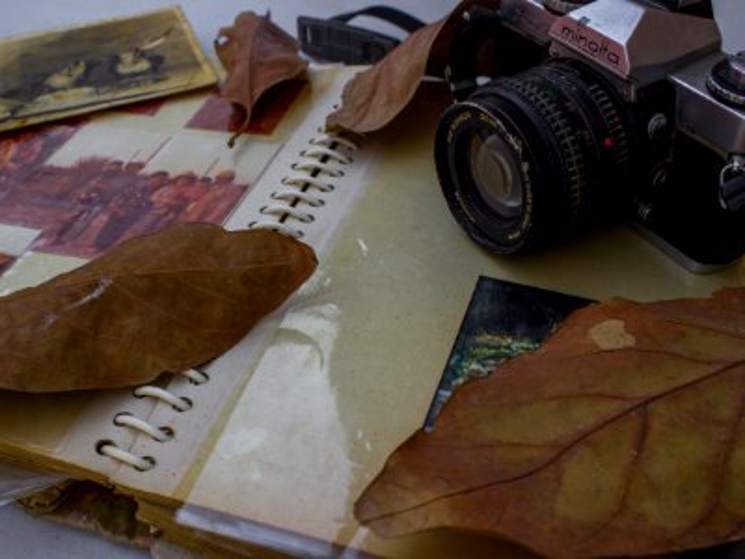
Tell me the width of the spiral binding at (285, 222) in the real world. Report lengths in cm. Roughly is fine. Best guess: 2 cm.
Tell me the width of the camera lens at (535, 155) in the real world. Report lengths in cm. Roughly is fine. Best guess: 7 cm.
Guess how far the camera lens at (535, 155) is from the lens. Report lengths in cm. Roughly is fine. Roughly 42 cm.
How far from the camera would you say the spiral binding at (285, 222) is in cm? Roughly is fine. 47 cm, roughly.
